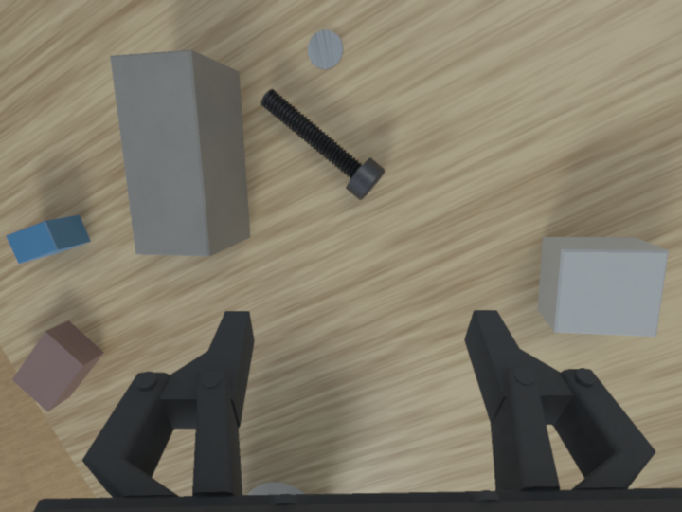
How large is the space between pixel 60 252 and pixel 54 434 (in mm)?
1680

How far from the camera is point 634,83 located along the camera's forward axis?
0.222 m

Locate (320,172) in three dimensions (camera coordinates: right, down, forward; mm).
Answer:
(-13, -51, 263)

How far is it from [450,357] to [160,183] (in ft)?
0.656

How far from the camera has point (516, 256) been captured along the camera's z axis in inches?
9.94

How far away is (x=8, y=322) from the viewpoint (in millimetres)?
335

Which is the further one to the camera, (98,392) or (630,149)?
(98,392)

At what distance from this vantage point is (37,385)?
31.6 cm

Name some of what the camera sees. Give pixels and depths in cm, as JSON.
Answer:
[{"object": "coin", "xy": [325, 49], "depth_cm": 24.5}, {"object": "bolt", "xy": [325, 145], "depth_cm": 24.3}, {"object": "block", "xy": [601, 285], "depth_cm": 21.3}]

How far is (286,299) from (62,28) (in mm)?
224

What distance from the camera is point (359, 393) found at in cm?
29.2

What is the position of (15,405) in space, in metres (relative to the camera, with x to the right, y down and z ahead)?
(-1.211, 0.555, 1.595)

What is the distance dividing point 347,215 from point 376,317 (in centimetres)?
6.8

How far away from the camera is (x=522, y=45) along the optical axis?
0.747 feet

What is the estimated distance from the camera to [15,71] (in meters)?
0.286

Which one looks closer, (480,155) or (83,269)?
(480,155)

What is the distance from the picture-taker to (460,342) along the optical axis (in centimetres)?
27.1

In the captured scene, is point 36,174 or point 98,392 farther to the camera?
point 98,392
